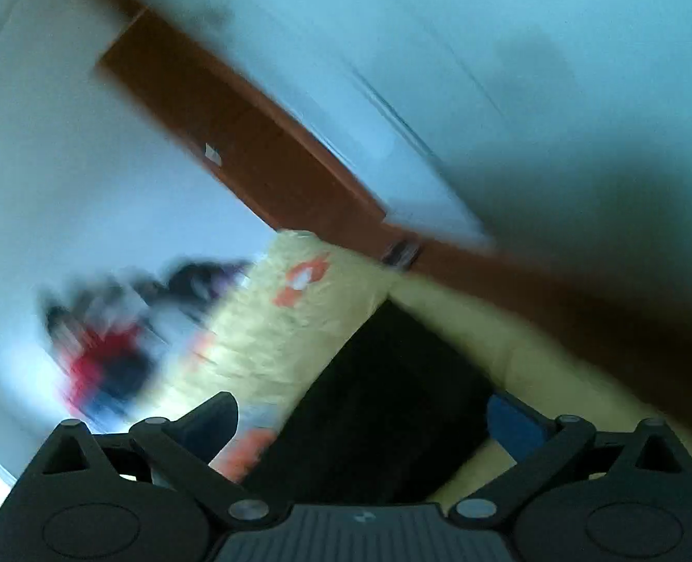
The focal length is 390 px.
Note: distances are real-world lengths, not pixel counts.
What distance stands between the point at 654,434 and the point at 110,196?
284.3 centimetres

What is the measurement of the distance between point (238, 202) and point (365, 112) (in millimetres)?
1850

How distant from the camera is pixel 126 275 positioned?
7.852 feet

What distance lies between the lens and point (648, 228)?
41.4cm

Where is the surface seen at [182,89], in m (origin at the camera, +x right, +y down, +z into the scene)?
(-1.103, -1.290, 2.208)

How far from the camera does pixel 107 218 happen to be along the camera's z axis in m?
2.286

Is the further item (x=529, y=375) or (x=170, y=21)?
(x=170, y=21)

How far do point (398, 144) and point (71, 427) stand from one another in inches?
36.85

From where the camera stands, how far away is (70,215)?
7.164 feet

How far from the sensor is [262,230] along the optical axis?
2.653 metres

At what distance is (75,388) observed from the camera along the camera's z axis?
1.753m

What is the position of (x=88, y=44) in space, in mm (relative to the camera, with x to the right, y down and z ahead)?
(-1873, -1740, 1940)

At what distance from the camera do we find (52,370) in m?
2.293

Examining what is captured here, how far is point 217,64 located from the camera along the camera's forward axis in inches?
53.23

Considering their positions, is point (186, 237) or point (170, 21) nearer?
point (170, 21)

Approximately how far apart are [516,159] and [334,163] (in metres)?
1.086
